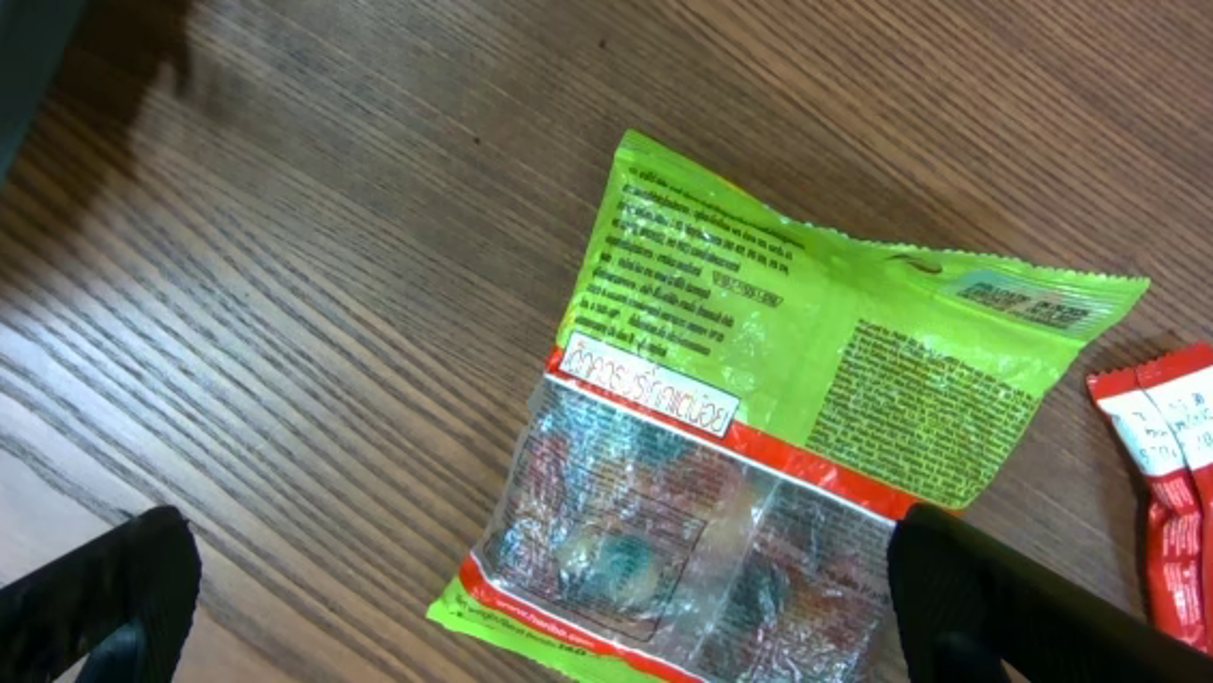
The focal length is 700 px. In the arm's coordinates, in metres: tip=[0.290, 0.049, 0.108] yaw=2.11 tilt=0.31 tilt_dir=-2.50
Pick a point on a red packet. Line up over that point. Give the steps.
Red packet: at (1181, 381)
Spot straight below the gripper: (556, 364)
Gap right in the image ~ 0.184 m
Gap up in the image ~ -0.004 m
Image right, in the arm's axes = (cos(yaw), sin(yaw)) = (cos(2.11), sin(2.11)) = (-0.513, 0.858)
Image up, in the arm's axes = (-sin(yaw), cos(yaw)) = (-0.858, -0.513)
Move = gap right * image right + gap up * image up = 0.184 * (-0.513, 0.858) + (-0.004) * (-0.858, -0.513) = (-0.091, 0.160) m
Target = tip + move = (0.290, 0.049) + (-0.091, 0.160) = (0.199, 0.209) m
Distance to move = sqrt((-0.091)**2 + 0.160**2) = 0.184 m
Already lined up (within 0.02 m)? 0.184 >= 0.02, so no
